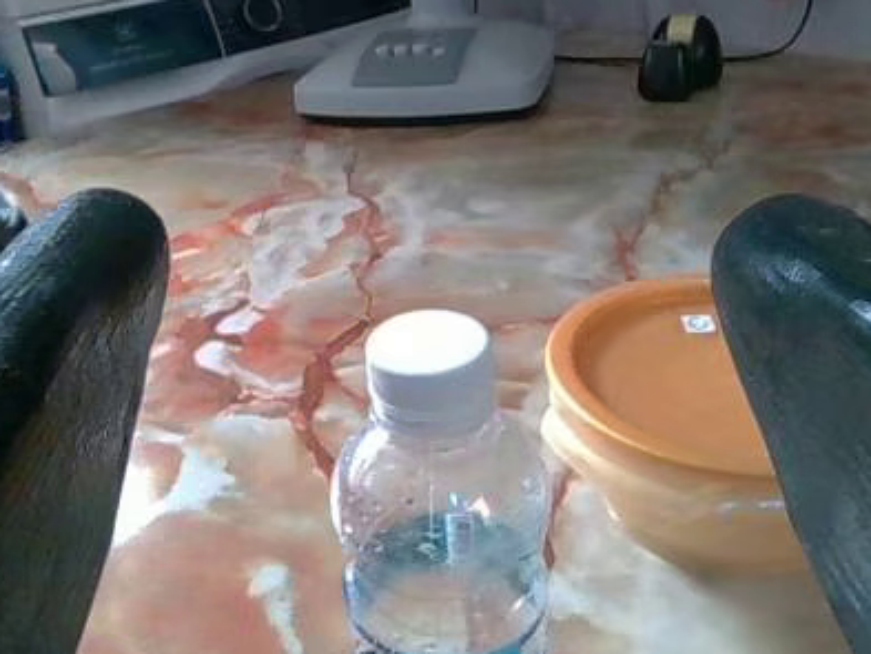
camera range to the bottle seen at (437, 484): 8 inches
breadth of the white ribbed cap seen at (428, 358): 1 inch
